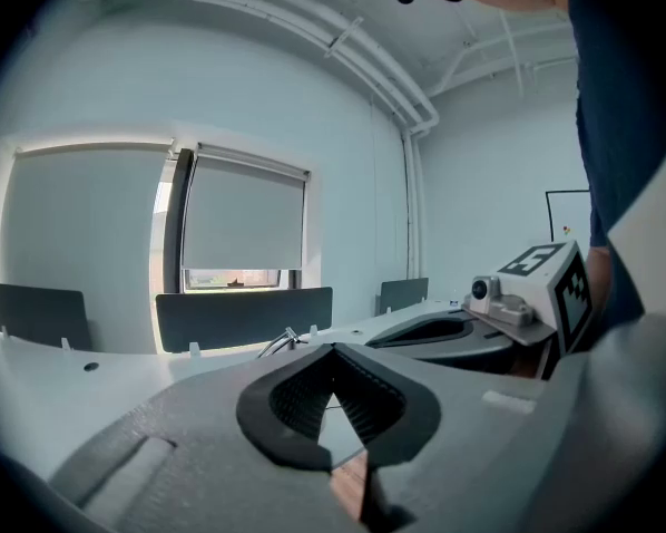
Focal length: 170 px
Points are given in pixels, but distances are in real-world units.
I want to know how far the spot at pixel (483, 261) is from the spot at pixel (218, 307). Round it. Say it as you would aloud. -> two hundred five centimetres
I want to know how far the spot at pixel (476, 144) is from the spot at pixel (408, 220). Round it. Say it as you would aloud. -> one hundred twenty-one centimetres
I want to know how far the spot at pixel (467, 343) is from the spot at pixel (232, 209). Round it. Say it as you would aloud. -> one hundred four centimetres
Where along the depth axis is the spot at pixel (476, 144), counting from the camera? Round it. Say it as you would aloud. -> one hundred twenty-two centimetres
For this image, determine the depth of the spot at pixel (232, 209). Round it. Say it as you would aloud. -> eighty-two centimetres
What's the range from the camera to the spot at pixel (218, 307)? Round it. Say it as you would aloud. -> fifty-nine centimetres
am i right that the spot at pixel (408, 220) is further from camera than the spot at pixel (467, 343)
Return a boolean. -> true
